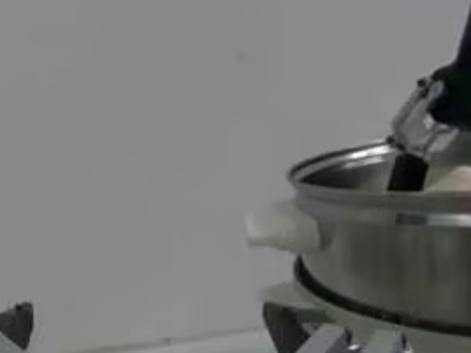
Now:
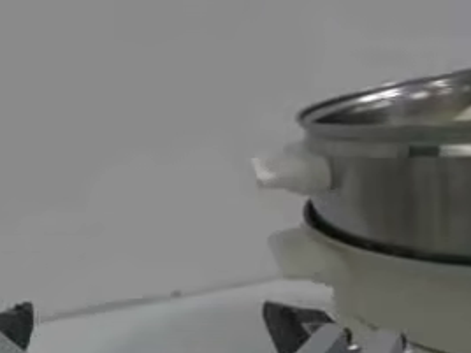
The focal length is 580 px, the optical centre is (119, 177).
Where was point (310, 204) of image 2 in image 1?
[300, 261]
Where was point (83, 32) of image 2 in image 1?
[82, 78]
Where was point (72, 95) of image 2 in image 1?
[70, 139]
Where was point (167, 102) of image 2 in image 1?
[163, 149]
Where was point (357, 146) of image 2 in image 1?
[347, 210]
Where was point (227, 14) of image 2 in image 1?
[224, 65]
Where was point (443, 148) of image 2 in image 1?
[430, 217]
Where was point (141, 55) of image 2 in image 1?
[138, 102]
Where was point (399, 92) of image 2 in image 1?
[389, 148]
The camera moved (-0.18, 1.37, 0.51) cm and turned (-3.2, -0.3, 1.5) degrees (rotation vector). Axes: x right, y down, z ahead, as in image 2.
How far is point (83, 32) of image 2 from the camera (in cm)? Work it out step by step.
In image 1: (82, 78)
Lens distortion: small
Without the rotation = (82, 78) rotated by (3.2, 0.3, -1.5) degrees = (82, 45)
Shift in y = 45 - 32 = 13 px
Pixels from centre = 45 - 177 = -132 px
Depth = (focal length * move down - pixels from centre * move ahead) / shift = (580 * 1.37 - (-132) * 0.51) / 13 = (794.6 - (-67.32)) / 13 = 861.92 / 13 = 66.3 cm
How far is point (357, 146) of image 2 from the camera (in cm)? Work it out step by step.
In image 1: (347, 210)
Lens distortion: small
Without the rotation = (347, 210) rotated by (3.2, 0.3, -1.5) degrees = (351, 172)
Shift in y = 172 - 146 = 26 px
Pixels from centre = 172 - 177 = -5 px
Depth = (focal length * move down - pixels from centre * move ahead) / shift = (580 * 1.37 - (-5) * 0.51) / 26 = (794.6 - (-2.55)) / 26 = 797.15 / 26 = 30.7 cm
